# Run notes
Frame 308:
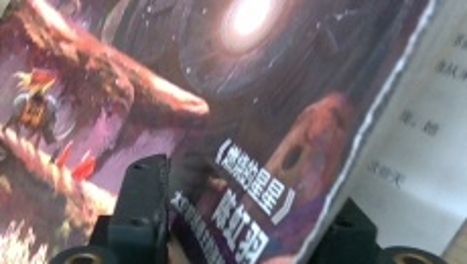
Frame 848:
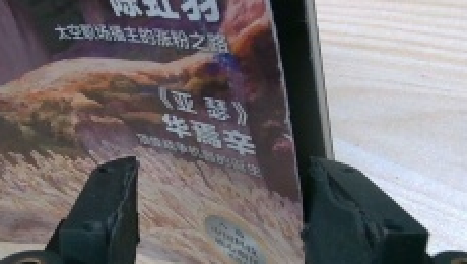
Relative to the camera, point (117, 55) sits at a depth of 90 mm.
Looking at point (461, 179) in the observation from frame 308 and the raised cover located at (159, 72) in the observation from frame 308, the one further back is the raised cover located at (159, 72) in the observation from frame 308.
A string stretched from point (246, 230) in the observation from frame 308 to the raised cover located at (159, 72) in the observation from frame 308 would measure 70 mm.
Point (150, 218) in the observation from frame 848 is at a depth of 156 mm.
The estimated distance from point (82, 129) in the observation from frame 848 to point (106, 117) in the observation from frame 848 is 12 mm.
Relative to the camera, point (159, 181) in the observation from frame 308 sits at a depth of 86 mm.
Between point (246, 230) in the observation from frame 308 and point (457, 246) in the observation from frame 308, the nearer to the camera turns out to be point (246, 230) in the observation from frame 308.
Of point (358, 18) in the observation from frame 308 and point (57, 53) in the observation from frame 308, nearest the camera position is point (358, 18) in the observation from frame 308.
